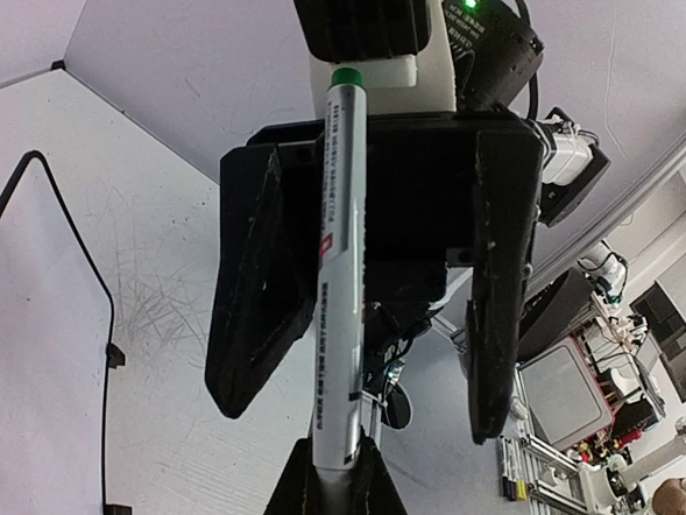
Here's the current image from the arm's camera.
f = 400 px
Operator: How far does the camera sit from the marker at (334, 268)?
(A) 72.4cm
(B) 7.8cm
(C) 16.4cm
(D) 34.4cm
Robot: (B)
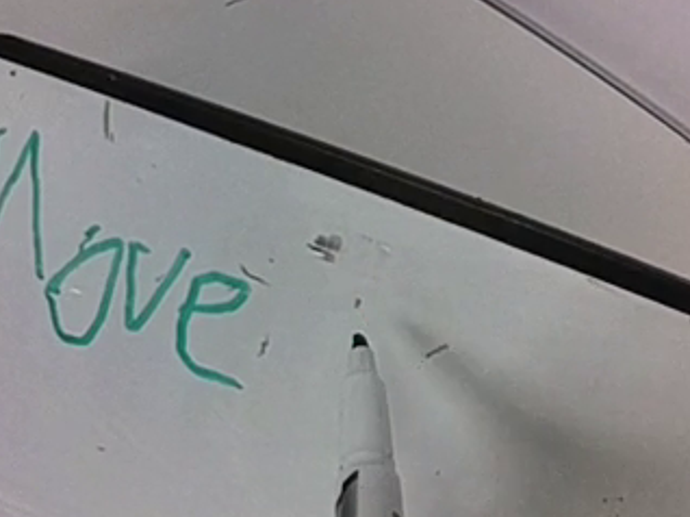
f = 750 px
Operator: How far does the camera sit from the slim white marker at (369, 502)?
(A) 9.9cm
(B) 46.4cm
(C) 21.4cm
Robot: (A)
